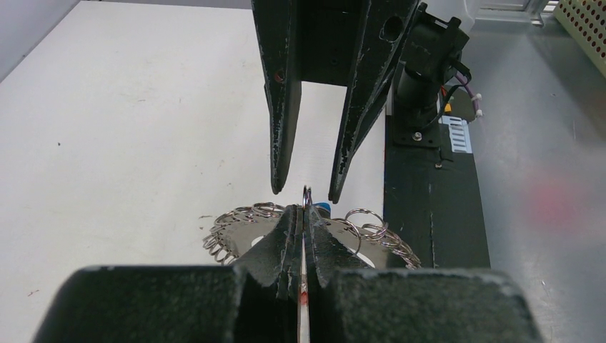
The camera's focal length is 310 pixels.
larger camera distance the surface at (290,127) or the surface at (450,316): surface at (290,127)
camera depth of the surface at (339,32) (metres): 0.152
the surface at (213,143) to the surface at (143,225) depth separation (metres): 0.068
camera depth of the surface at (398,182) (metres): 0.433
the surface at (358,107) z distance from camera (metres): 0.140
